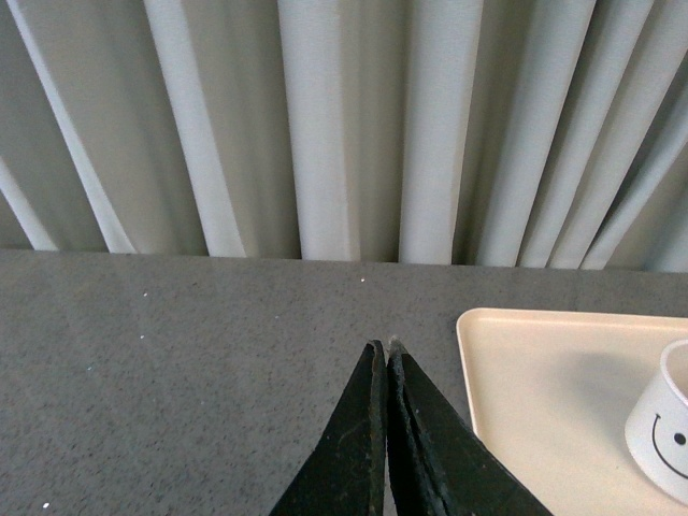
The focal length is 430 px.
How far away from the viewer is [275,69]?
460mm

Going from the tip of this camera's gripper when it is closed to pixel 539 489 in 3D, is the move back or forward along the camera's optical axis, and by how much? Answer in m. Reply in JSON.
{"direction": "forward", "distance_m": 0.210}

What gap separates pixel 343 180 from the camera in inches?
19.46

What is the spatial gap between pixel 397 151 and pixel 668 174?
0.304m

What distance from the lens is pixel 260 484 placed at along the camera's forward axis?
1.036ft

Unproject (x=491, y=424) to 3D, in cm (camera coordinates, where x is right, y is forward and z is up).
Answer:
(12.5, 36.0, -13.4)

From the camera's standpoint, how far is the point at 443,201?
1.661 ft

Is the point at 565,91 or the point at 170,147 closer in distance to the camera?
the point at 565,91

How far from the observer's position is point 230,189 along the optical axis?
50.6 cm

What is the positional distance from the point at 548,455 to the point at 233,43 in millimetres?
475

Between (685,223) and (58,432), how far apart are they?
700mm

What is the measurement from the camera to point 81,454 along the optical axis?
1.107ft

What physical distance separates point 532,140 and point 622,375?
250mm

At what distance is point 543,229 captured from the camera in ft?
1.696

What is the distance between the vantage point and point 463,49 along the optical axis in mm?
396

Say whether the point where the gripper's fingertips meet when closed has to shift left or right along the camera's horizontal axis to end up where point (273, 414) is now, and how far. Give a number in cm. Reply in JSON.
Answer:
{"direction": "left", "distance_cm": 6.9}

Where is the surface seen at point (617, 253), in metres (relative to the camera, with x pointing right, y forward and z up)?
(0.357, 0.554, 0.015)

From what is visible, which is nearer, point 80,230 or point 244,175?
point 244,175

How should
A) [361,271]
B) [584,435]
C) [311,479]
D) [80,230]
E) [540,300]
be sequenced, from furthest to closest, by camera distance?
[80,230]
[361,271]
[540,300]
[584,435]
[311,479]

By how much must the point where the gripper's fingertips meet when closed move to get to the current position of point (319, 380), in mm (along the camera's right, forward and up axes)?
(-31, 300, -87)

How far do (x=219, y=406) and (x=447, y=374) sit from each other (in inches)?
8.32

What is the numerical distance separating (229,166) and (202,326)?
0.184 metres

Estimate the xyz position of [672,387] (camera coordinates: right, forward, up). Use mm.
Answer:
(219, 282, -82)

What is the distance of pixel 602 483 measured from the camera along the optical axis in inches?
12.41

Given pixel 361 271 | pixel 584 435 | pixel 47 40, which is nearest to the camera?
pixel 584 435

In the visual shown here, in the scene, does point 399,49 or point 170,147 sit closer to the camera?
point 399,49

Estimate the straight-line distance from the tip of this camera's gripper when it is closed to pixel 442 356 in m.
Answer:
0.345
